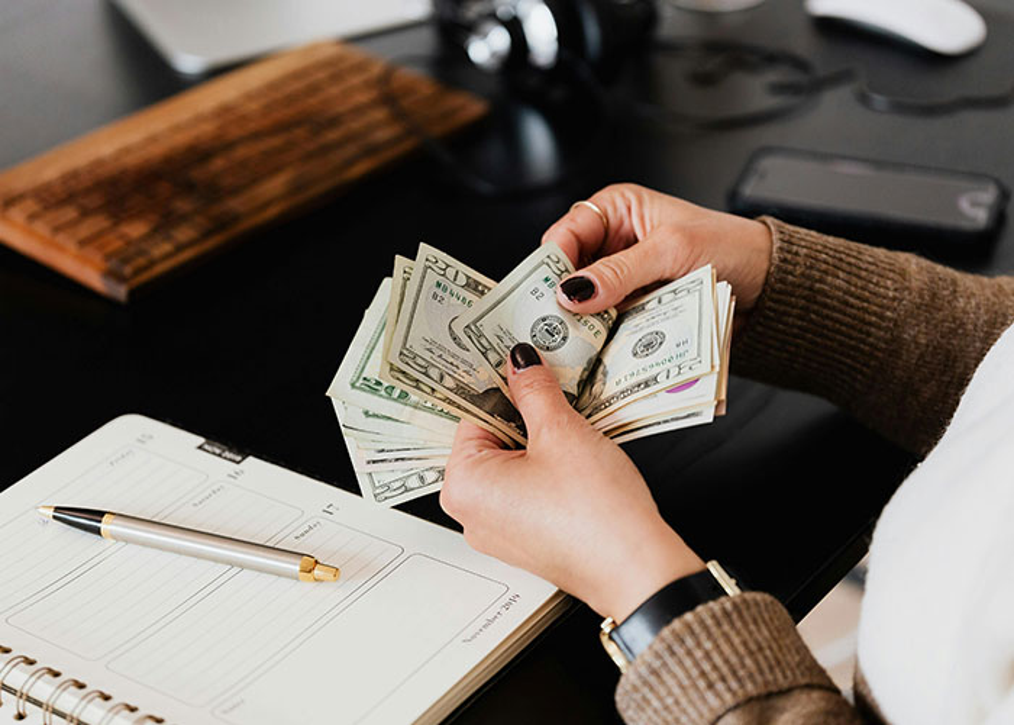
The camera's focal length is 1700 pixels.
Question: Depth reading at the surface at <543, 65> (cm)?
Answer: approximately 106 cm

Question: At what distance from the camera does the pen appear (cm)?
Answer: approximately 67 cm

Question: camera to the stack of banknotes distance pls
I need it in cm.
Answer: approximately 71 cm

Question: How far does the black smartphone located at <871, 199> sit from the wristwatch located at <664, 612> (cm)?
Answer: approximately 36 cm

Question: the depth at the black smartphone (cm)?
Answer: approximately 89 cm

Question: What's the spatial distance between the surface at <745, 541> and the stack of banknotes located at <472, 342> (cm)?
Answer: approximately 14 cm

